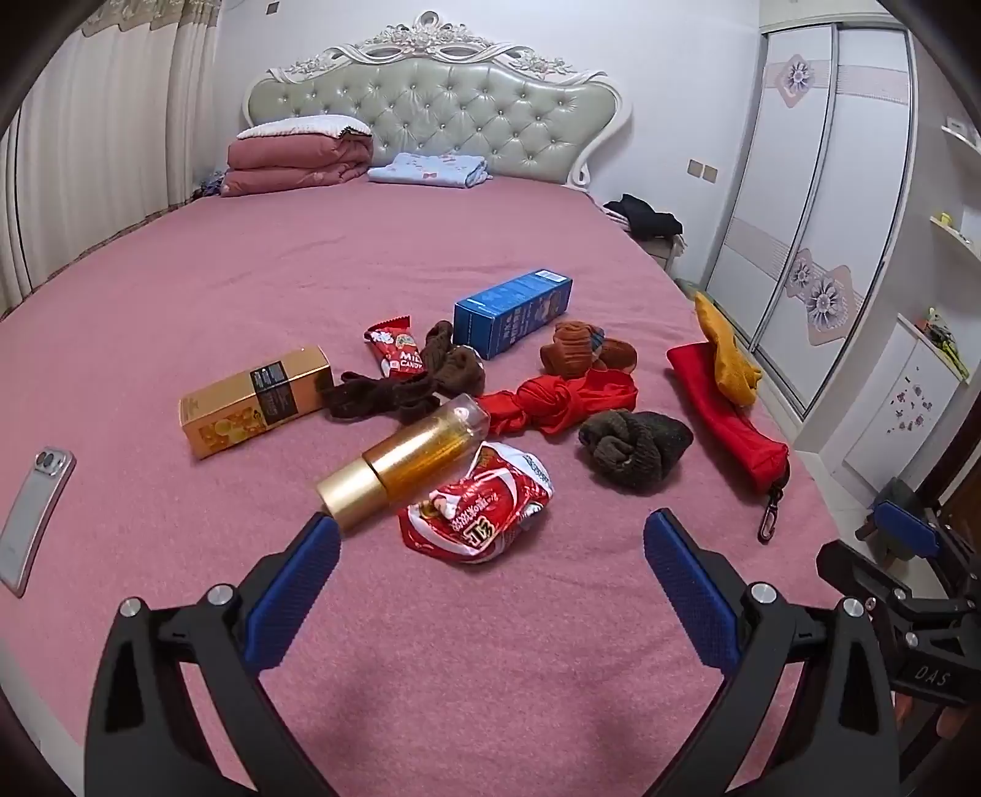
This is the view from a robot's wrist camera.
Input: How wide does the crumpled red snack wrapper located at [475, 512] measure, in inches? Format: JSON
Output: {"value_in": 1.9}
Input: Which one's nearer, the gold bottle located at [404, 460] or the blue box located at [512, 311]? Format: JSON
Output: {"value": "gold bottle"}
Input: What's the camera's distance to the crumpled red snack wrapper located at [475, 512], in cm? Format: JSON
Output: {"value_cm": 19.9}
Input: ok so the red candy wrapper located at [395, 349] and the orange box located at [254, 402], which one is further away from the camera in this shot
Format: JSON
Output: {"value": "red candy wrapper"}
